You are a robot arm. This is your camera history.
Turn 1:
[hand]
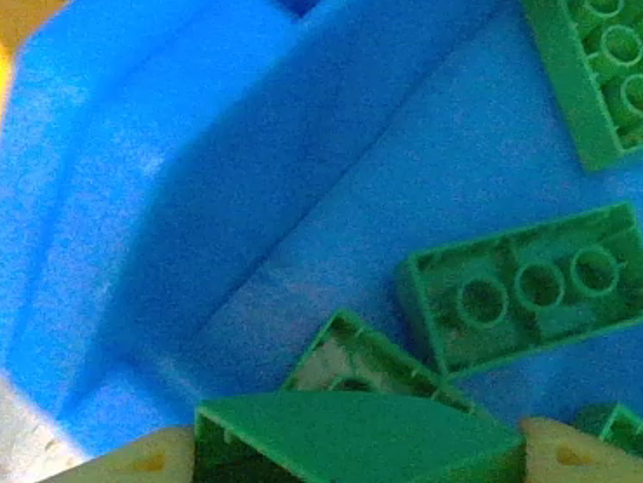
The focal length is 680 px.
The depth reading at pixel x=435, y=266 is 17.2 centimeters.
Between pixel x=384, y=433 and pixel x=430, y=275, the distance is 9.4 centimeters.
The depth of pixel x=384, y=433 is 8.2 centimeters.
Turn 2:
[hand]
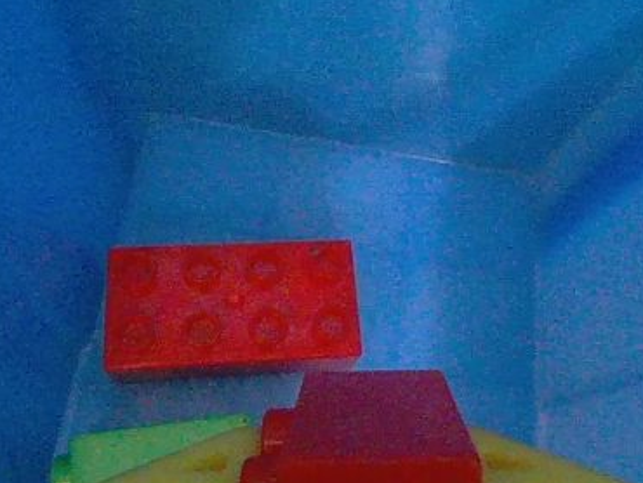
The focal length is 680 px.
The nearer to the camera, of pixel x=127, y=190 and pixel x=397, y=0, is pixel x=397, y=0.
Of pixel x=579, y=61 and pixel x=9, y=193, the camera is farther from pixel x=579, y=61.
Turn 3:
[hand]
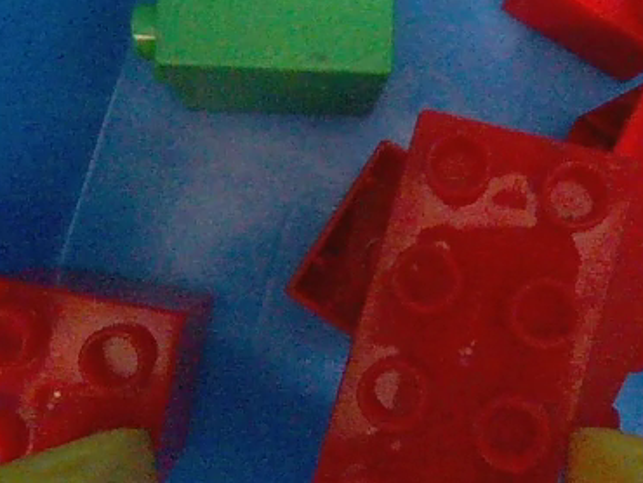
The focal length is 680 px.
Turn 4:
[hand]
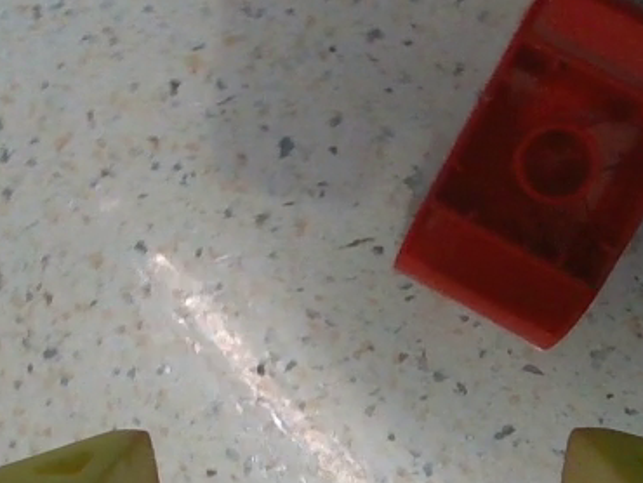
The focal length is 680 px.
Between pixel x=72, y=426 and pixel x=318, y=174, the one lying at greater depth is pixel x=72, y=426.
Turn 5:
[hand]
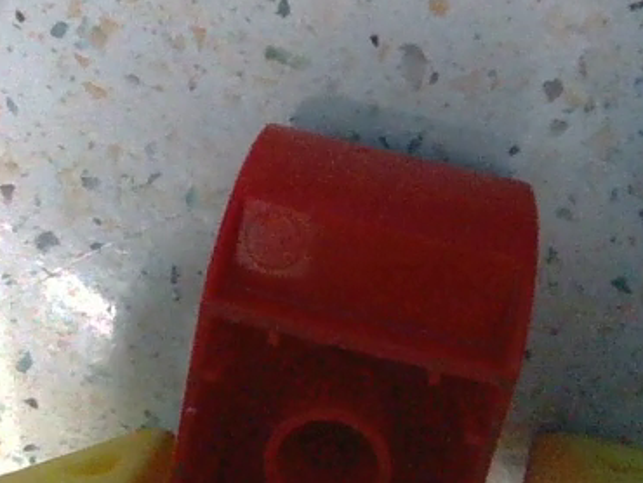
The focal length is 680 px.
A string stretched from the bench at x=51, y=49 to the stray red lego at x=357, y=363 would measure 5.5 centimeters.
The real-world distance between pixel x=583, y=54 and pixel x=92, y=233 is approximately 6.6 centimeters.
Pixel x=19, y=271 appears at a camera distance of 9.4 centimeters.
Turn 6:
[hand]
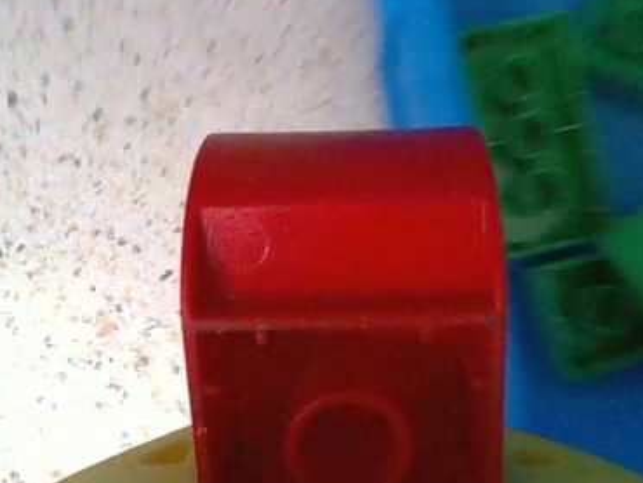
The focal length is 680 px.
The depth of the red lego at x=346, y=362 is 6.5 centimeters.
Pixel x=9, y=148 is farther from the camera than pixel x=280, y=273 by 14.7 centimeters.
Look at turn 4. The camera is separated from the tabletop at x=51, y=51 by 15.1 centimeters.
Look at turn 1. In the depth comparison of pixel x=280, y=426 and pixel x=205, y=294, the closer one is pixel x=280, y=426.
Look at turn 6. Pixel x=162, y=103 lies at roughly 21.2 centimeters from the camera.
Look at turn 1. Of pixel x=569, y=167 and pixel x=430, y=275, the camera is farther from pixel x=569, y=167.
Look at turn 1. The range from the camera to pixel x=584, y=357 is 18.8 centimeters.
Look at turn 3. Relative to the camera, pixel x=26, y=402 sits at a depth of 10.0 centimeters.
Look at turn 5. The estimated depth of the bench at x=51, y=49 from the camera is 8.6 centimeters.
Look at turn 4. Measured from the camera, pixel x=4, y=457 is 16.8 centimeters away.
